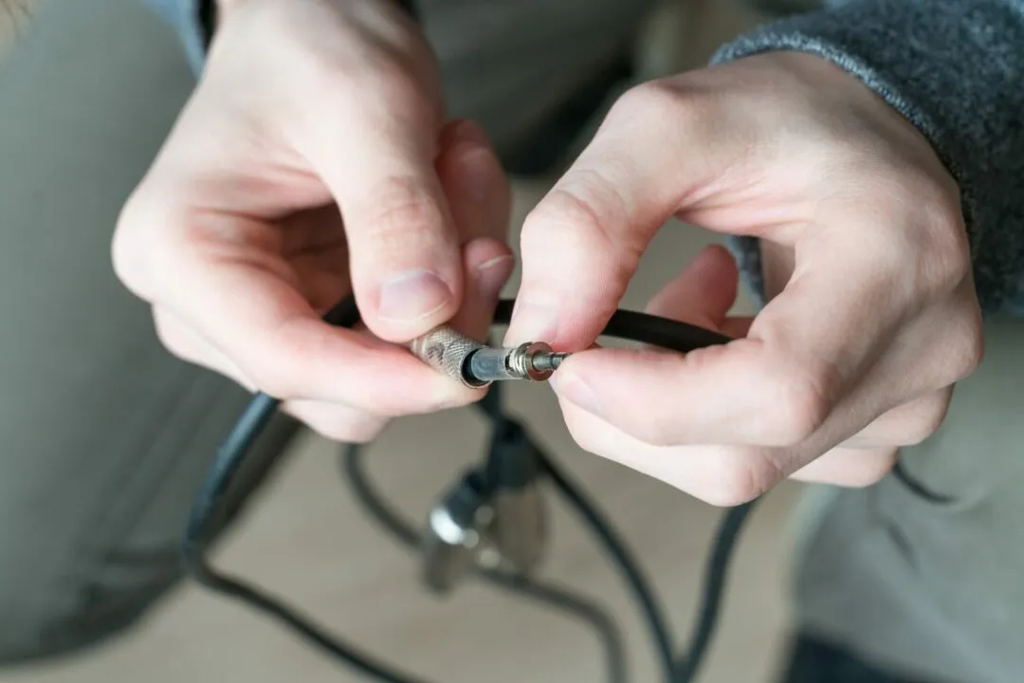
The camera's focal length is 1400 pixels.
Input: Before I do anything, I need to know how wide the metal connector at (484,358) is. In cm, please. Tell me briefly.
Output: 0.8cm
